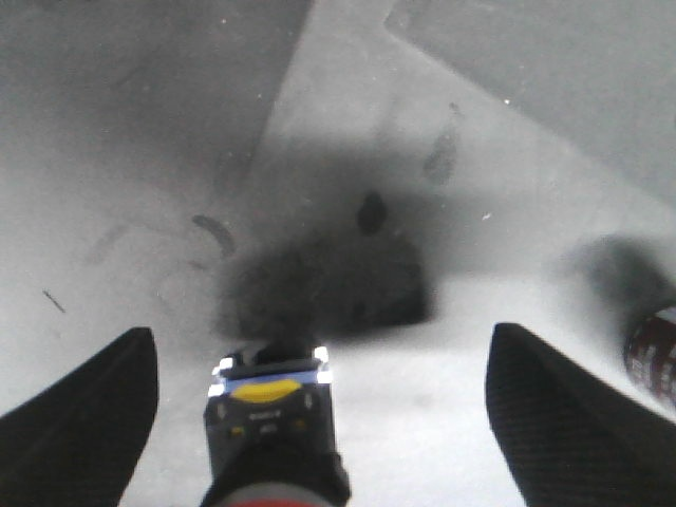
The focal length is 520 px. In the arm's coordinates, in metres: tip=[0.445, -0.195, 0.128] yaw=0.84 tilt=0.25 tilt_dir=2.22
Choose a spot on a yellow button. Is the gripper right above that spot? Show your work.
Yellow button: pixel (270, 391)
Spot straight below the gripper: (323, 364)
Offset right in the picture: about -0.011 m
Offset up in the picture: about -0.002 m
Picture right, in the arm's axes = (cos(yaw), sin(yaw)) = (cos(0.84), sin(0.84)) = (0.667, 0.745)
Picture up, in the arm's axes = (-sin(yaw), cos(yaw)) = (-0.745, 0.667)
Move = offset right * picture right + offset up * picture up = -0.011 * (0.667, 0.745) + (-0.002) * (-0.745, 0.667) = (-0.006, -0.010) m
Target = tip + move = (0.445, -0.195) + (-0.006, -0.010) = (0.439, -0.205) m
Distance to move = sqrt((-0.006)^2 + (-0.010)^2) = 0.012 m
Lined up (within 0.02 m)? 0.012 < 0.02, so yes
